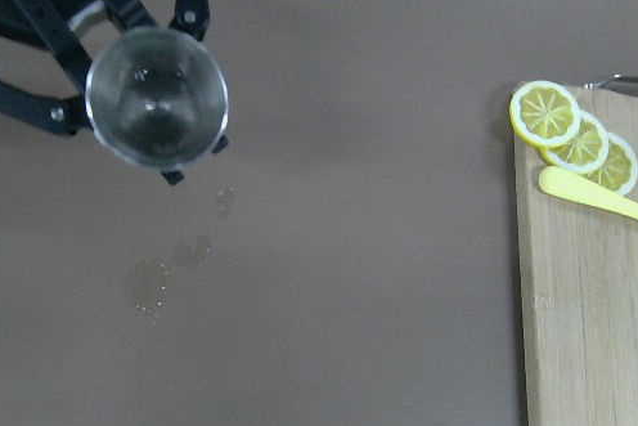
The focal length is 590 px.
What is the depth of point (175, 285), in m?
0.438
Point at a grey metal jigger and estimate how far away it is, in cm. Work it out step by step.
Position in the image: (154, 85)
Opposite edges: (97, 134), (215, 62)
Apparent size = sqrt((215 - 97)**2 + (134 - 62)**2) = 138 px
Actual size ~ 4.8 cm
Depth = focal length * actual size / apparent size = 590 * 4.8 / 138 = 20.5 cm
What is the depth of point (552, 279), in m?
0.468
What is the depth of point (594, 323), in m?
0.468
